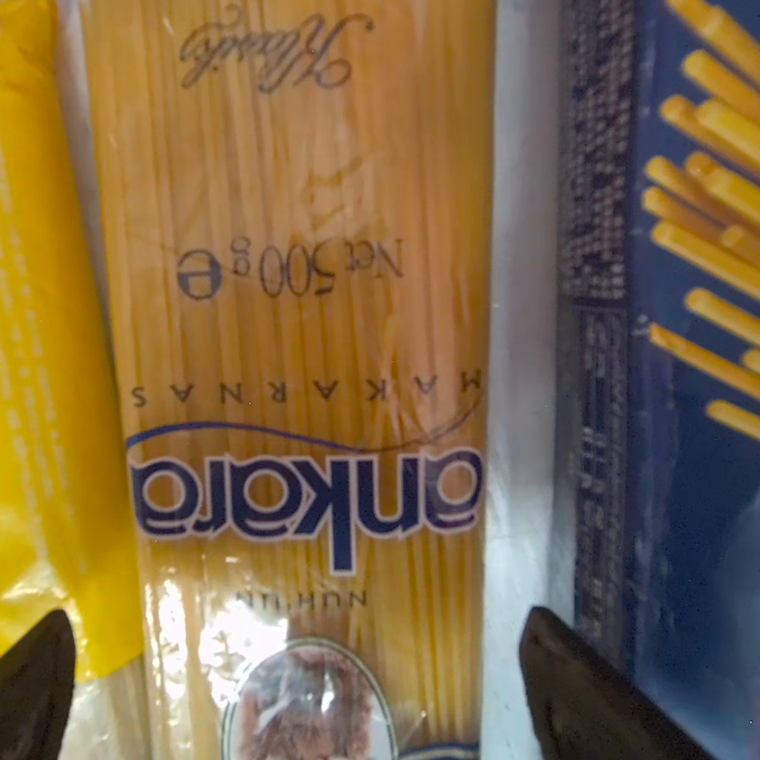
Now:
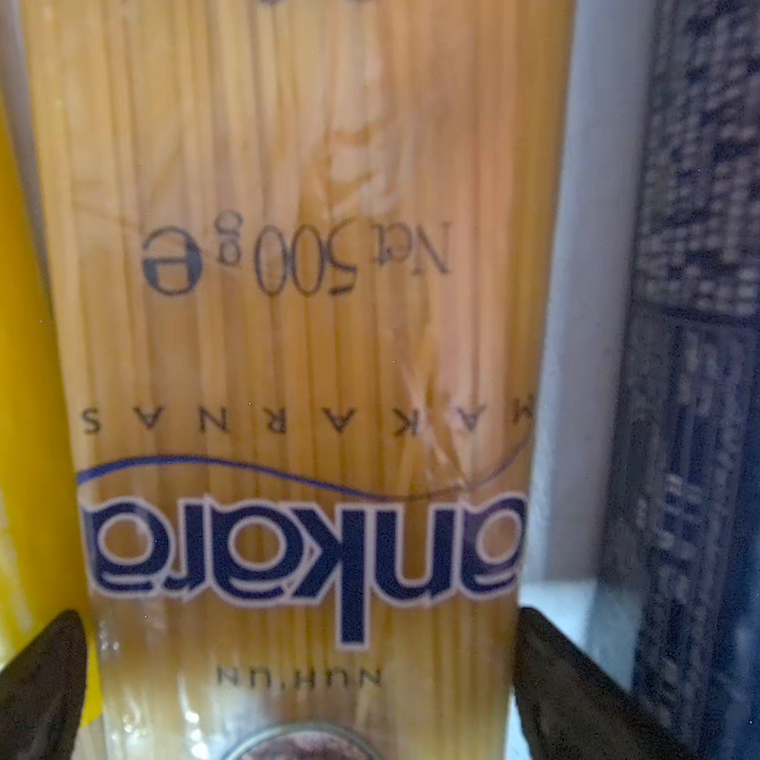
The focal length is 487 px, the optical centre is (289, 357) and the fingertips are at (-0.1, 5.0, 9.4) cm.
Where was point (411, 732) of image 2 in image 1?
[394, 647]
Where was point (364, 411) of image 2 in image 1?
[345, 382]
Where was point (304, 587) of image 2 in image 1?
[303, 525]
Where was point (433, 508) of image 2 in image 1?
[401, 457]
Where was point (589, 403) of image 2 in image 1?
[535, 384]
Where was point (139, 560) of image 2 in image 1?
[174, 507]
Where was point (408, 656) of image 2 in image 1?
[388, 580]
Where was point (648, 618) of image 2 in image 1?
[580, 548]
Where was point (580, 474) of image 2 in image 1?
[532, 443]
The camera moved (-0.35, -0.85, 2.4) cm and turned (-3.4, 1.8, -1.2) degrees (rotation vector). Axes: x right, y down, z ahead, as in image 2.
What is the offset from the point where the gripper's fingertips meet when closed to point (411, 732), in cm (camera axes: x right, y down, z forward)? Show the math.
Match in image 1: (394, 647)
Lens distortion: small
Without the rotation = (394, 647) rotated by (3.4, -1.8, 1.2) degrees = (369, 609)
Shift in y = 609 − 732 = -123 px
Pixels from centre = 609 − 357 = 252 px
Depth = (focal length × move down − pixels from centre × move ahead) ÷ shift = (487 × (-0.85) − 252 × 2.4) ÷ (-123) = (-413.95 − 604.8) ÷ (-123) = -1018.75 ÷ (-123) = 8.3 cm
Right of the camera ≈ 2.1 cm
Down from the camera ≈ 6.0 cm
Offset = (right, down, depth) − fingertips = (2.1, 6.0, 8.3) − (-0.1, 5.0, 9.4) = (2.2, 1.0, -1.1) cm
Would the fingertips close on that exact spot? maybe
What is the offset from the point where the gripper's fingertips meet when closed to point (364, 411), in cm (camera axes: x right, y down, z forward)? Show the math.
Match in image 1: (345, 382)
Lens distortion: small
Without the rotation = (345, 382) rotated by (3.4, -1.8, 1.2) degrees = (329, 354)
Shift in y = 354 − 411 = -57 px
Pixels from centre = 354 − 357 = -3 px
Depth = (focal length × move down − pixels from centre × move ahead) ÷ shift = (487 × (-0.85) − (-3) × 2.4) ÷ (-57) = (-413.95 − (-7.2)) ÷ (-57) = -406.75 ÷ (-57) = 7.1 cm
Right of the camera = (x − centre x) × depth ÷ focal length = (364 − 289) × 7.1 ÷ 487 = 1.1 cm
Down from the camera = (y − centre y) × depth ÷ focal length = (411 − 357) × 7.1 ÷ 487 = 0.8 cm
Offset = (right, down, depth) − fingertips = (1.1, 0.8, 7.1) − (-0.1, 5.0, 9.4) = (1.2, -4.2, -2.3) cm
Would the fingertips close on that exact spot? no
